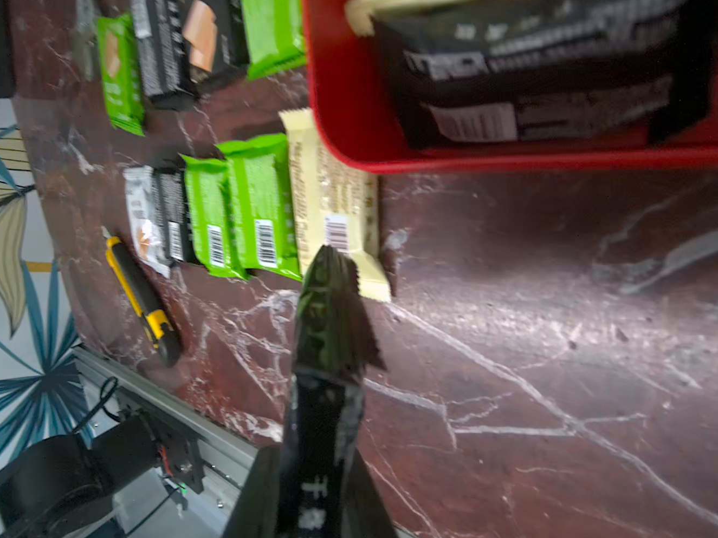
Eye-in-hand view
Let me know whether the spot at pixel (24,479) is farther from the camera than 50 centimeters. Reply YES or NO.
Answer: NO
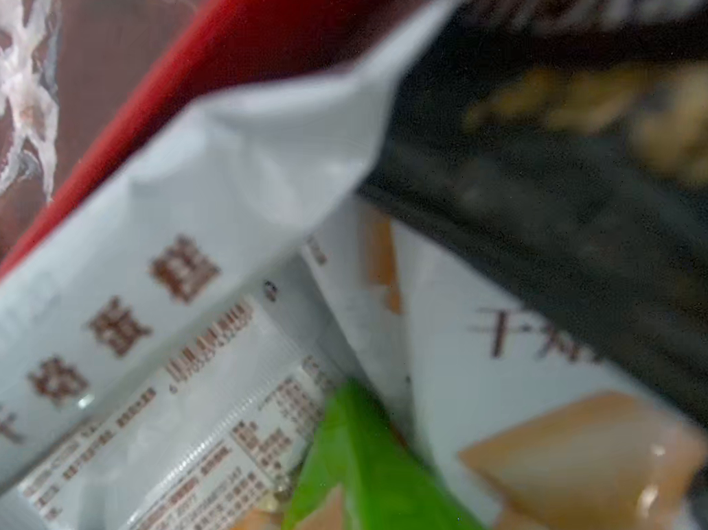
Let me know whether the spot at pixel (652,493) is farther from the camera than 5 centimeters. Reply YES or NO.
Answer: YES
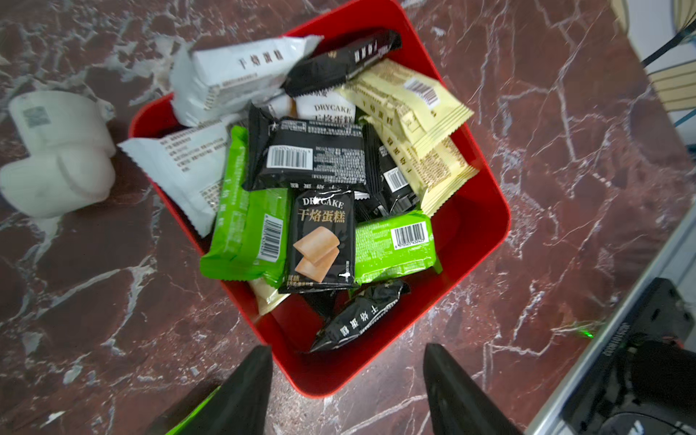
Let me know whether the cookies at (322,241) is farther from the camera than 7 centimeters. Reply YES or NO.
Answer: YES
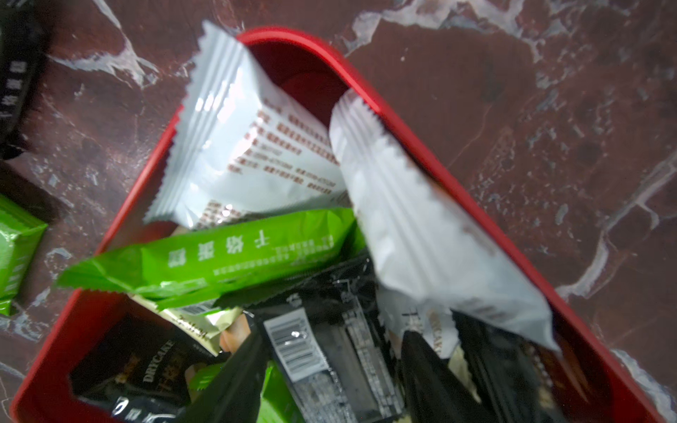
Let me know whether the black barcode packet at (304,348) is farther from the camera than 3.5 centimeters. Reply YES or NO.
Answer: YES
